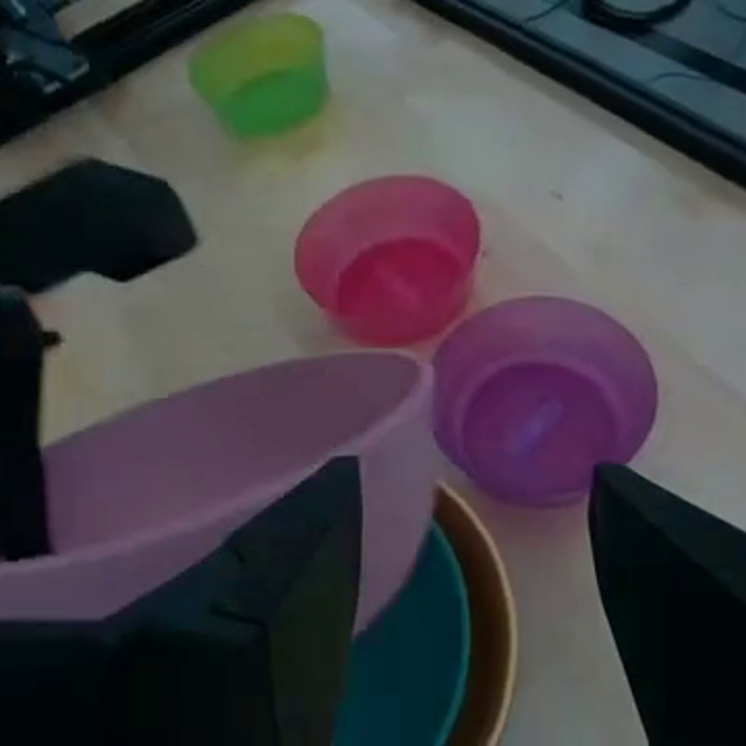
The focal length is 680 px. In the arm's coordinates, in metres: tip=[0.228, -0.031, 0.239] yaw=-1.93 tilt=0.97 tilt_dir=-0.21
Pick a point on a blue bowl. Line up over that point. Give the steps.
Blue bowl: pixel (403, 697)
Spot straight below the gripper: (534, 714)
Offset right in the picture ≈ -0.044 m
Offset up in the picture ≈ -0.004 m
Picture right, in the arm's axes = (cos(yaw), sin(yaw)) = (cos(-1.93), sin(-1.93)) = (-0.352, -0.936)
Picture up, in the arm's axes = (-sin(yaw), cos(yaw)) = (0.936, -0.352)
Move = offset right × picture right + offset up × picture up = -0.044 × (-0.352, -0.936) + (-0.004) × (0.936, -0.352) = (0.012, 0.043) m
Goal = tip + move = (0.228, -0.031) + (0.012, 0.043) = (0.240, 0.012) m
Distance to move = √(0.012² + 0.043²) = 0.045 m
Lined up before the move (within 0.02 m)? 0.045 ≥ 0.02, so no
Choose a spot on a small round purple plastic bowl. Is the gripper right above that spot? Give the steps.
Small round purple plastic bowl: pixel (546, 369)
Spot straight below the gripper: (534, 714)
Offset right in the picture ≈ 0.025 m
Offset up in the picture ≈ 0.186 m
Picture right, in the arm's axes = (cos(yaw), sin(yaw)) = (cos(-1.93), sin(-1.93)) = (-0.352, -0.936)
Picture up, in the arm's axes = (-sin(yaw), cos(yaw)) = (0.936, -0.352)
Move = offset right × picture right + offset up × picture up = 0.025 × (-0.352, -0.936) + 0.186 × (0.936, -0.352) = (0.165, -0.089) m
Goal = tip + move = (0.228, -0.031) + (0.165, -0.089) = (0.393, -0.120) m
Distance to move = √(0.165² + (-0.089)²) = 0.187 m
Lined up (within 0.02 m)? 0.187 ≥ 0.02, so no
